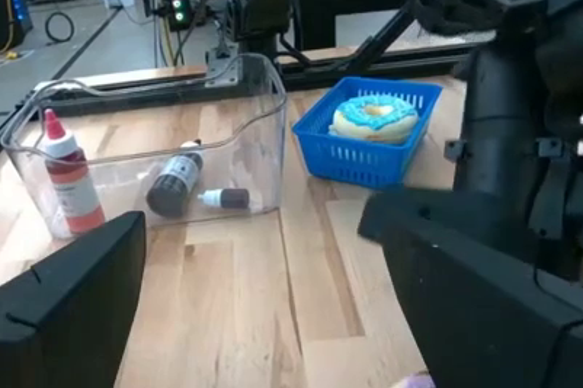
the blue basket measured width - 11.6 cm.
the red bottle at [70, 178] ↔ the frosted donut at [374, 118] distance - 28.7 cm.
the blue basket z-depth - 43.9 cm.
